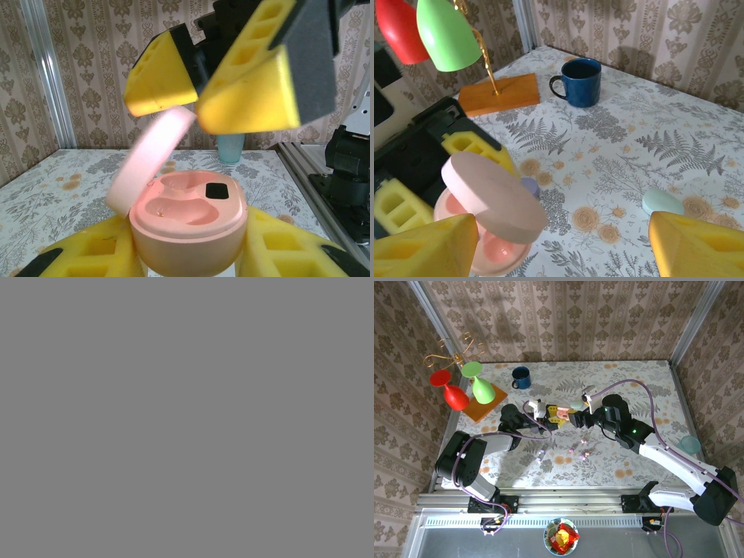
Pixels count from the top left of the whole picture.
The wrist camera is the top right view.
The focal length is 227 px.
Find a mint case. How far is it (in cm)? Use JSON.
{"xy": [662, 202], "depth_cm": 33.7}
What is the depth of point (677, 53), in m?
0.51
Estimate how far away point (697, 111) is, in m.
0.49
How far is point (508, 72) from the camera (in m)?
0.69
